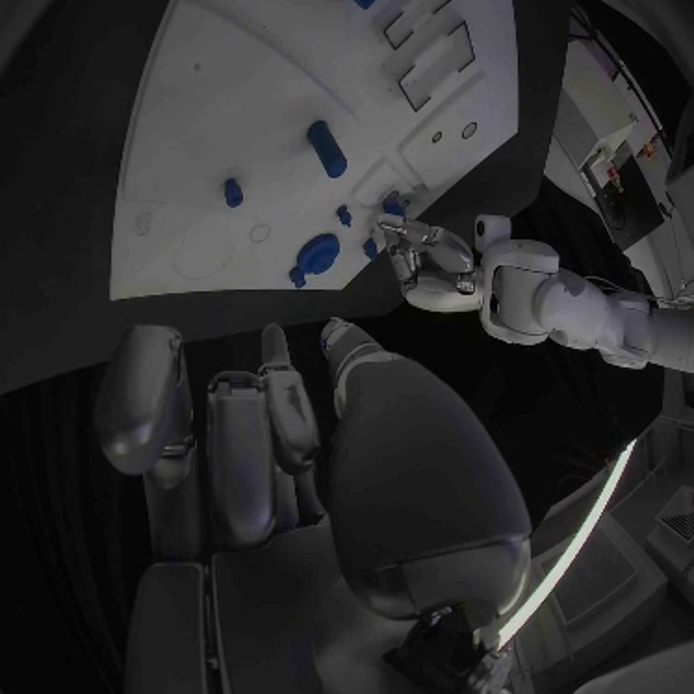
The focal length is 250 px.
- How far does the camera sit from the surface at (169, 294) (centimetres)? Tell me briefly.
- Depth: 23.5 centimeters.
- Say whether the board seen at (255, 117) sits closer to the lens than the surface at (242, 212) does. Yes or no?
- yes
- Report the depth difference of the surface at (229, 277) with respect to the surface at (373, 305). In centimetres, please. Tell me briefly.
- I'd say -43.3 centimeters.
